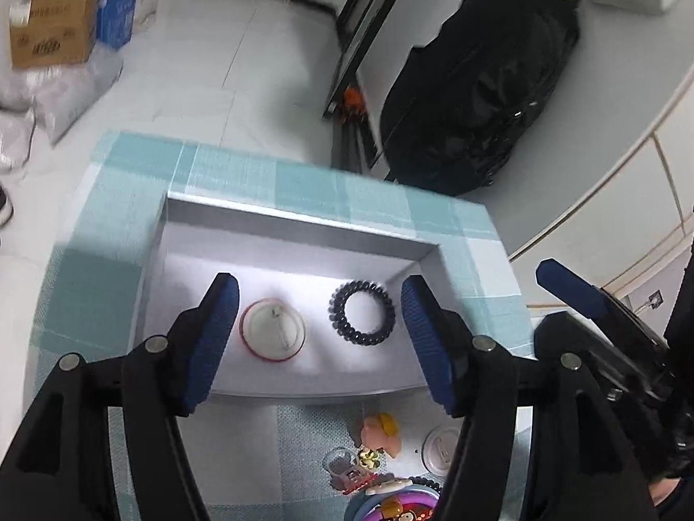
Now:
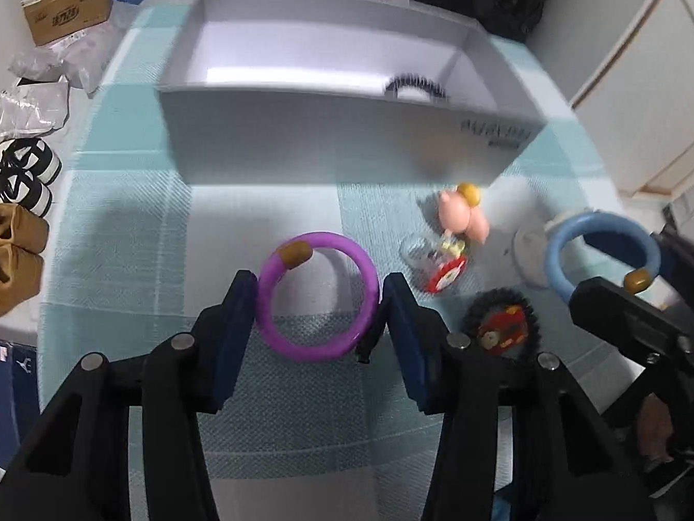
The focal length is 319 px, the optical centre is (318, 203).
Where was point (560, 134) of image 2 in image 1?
[499, 317]
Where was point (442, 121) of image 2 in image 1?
[374, 397]
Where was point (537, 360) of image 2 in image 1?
on the gripper
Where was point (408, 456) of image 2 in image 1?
out of view
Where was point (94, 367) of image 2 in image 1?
on the gripper
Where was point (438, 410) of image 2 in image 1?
on the gripper
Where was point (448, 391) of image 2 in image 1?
on the gripper
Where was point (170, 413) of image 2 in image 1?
on the gripper
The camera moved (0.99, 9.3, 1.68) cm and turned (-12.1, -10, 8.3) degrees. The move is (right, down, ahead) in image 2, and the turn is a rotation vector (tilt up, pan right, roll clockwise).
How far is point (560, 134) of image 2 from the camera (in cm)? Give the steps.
Same point in image 1: (499, 317)
Lens distortion: too large to triangulate
Depth ≈ 22.9 cm
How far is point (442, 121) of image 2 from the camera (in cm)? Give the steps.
Same point in image 1: (374, 397)
Lens distortion: too large to triangulate
Depth ≈ 12.4 cm
